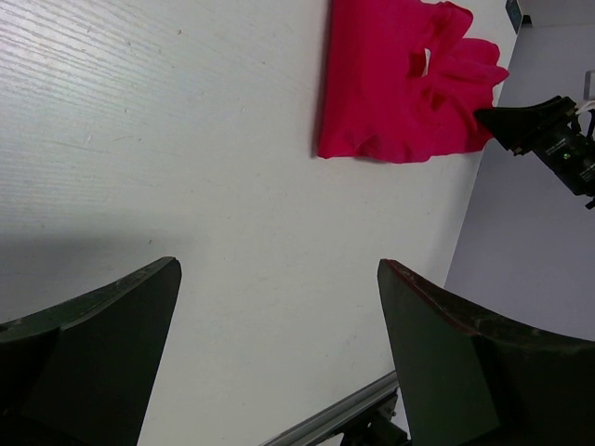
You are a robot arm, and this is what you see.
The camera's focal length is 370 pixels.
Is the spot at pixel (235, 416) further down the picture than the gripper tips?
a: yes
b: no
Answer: a
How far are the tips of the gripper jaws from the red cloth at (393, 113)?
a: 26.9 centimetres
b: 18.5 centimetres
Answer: a
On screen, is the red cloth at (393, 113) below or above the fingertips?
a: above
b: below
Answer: a
